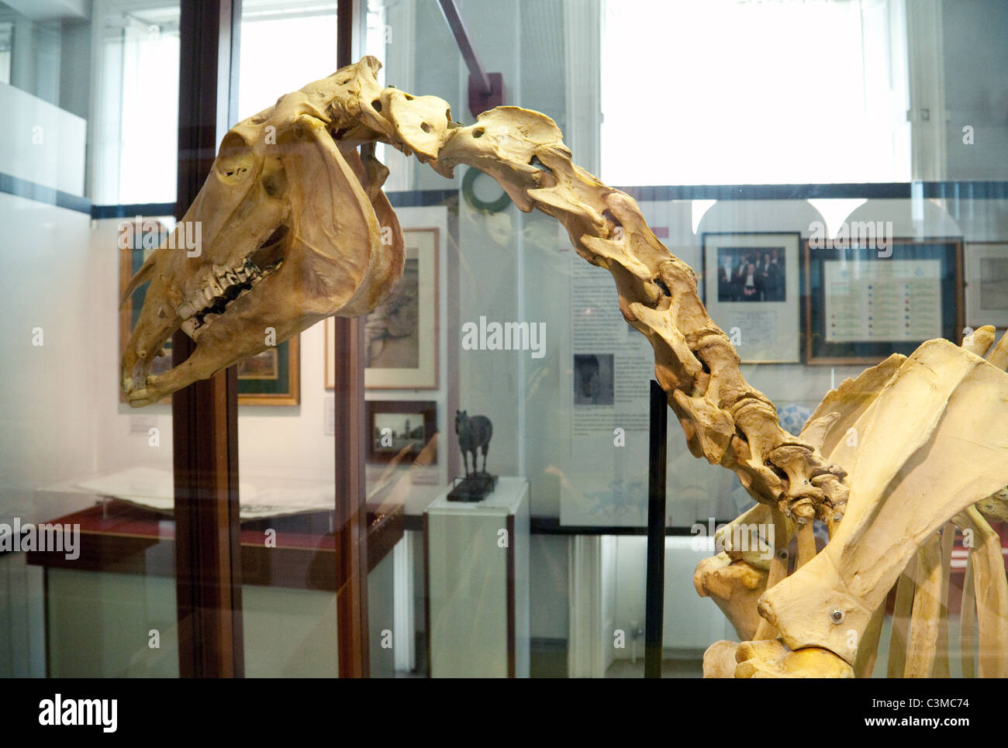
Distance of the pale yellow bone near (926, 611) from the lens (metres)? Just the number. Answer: 1.40
